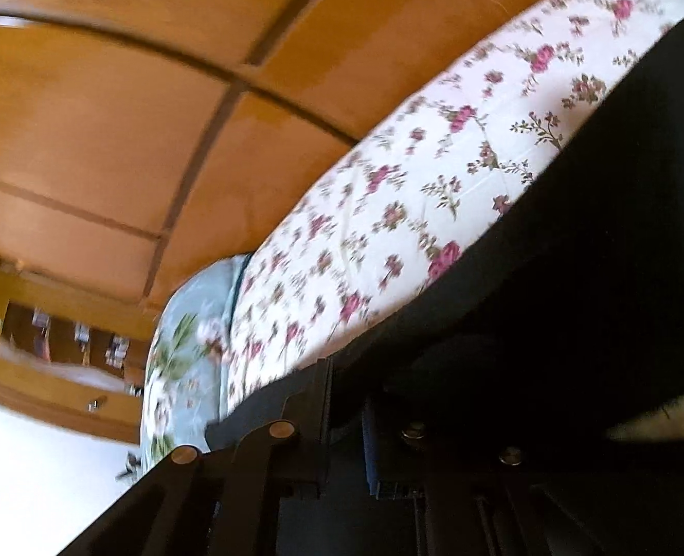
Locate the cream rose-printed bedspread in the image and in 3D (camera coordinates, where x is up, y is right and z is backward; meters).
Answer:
(424, 173), at (0.085, 0.067, -0.241)

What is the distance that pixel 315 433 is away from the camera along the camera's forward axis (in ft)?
0.247

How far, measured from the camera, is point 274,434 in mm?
72

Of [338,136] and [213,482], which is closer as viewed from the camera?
[213,482]

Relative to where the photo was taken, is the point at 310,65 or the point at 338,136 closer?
the point at 310,65

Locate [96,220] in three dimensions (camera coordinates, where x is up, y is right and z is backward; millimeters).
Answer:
(114, -482, -478)

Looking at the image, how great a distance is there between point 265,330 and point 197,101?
0.996 ft

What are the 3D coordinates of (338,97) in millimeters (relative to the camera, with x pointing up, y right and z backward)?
(205, -4, -320)

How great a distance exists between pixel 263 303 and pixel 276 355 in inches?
3.64

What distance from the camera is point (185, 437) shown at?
0.446 metres

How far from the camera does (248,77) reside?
0.290 meters

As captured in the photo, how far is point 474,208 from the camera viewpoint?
194 mm

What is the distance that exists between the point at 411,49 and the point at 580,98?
19.2 centimetres

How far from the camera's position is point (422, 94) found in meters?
0.269

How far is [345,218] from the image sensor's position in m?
0.315

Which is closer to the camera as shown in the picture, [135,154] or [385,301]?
[385,301]

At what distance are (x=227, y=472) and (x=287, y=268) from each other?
13.22 inches

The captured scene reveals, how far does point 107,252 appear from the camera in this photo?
22.64 inches
